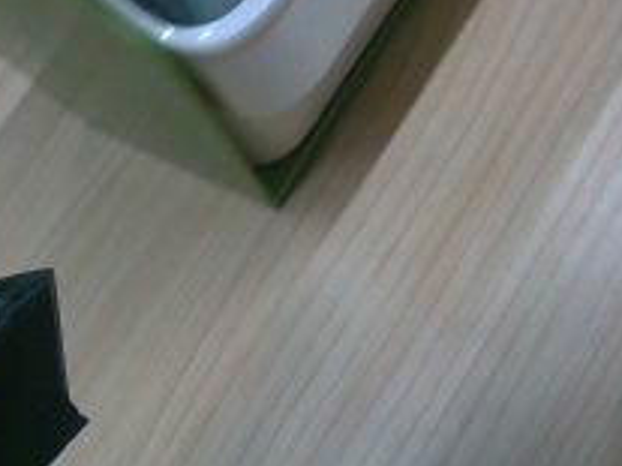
Q1. camera to the spot at 488,239 distance pls
Report lengths in cm.
A1. 13.9 centimetres

Q2. What's the additional depth of the spot at 115,281 compared with the spot at 461,130? Report lengths in cm.
A2. 4.2 centimetres

Q3. Please estimate how far the spot at 488,239 lies from the spot at 115,281. Report lengths in cm.
A3. 11.5 centimetres

Q4. Between the spot at 196,184 and the spot at 461,130, what's the distance? Report lengths in cm.
A4. 8.3 centimetres

Q5. The spot at 356,434 vs the spot at 169,31: is the first one nearer the camera? Write 1 for yes and 0 for no.
A5. 0

